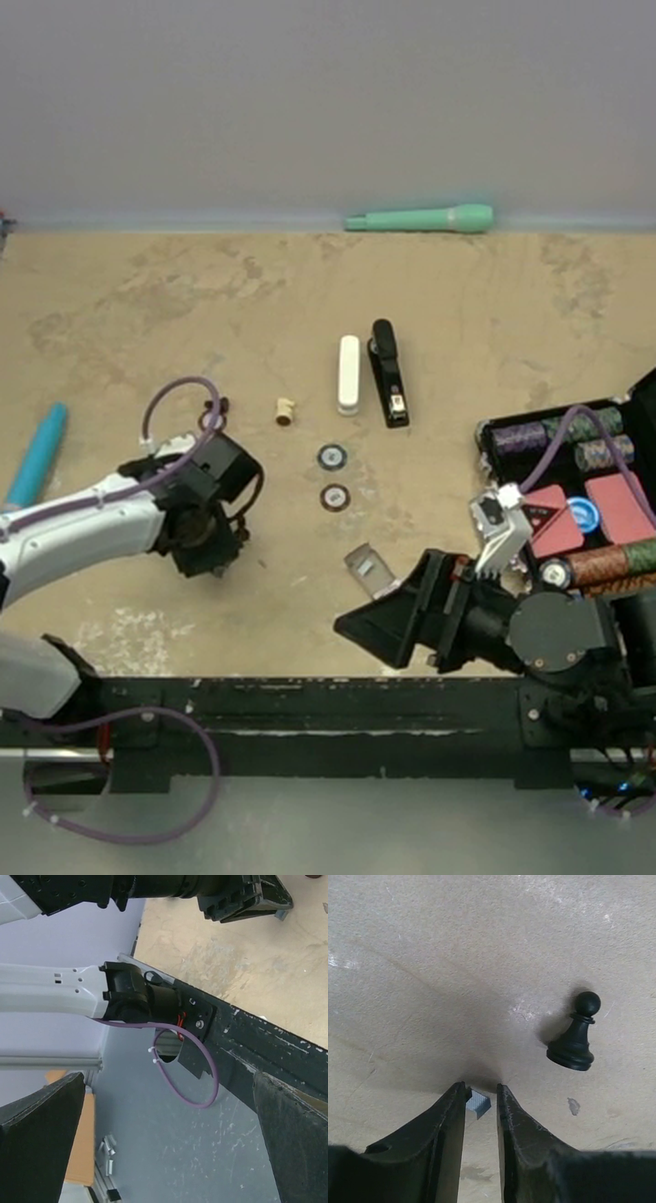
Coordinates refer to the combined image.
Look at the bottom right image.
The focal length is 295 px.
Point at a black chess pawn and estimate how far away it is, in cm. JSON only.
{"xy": [574, 1035], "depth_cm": 13.1}
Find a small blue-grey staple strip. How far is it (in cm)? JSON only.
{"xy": [477, 1104], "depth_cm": 15.6}
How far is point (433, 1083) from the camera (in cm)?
14.7
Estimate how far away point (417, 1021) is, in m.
0.13
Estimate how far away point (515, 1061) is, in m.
0.14
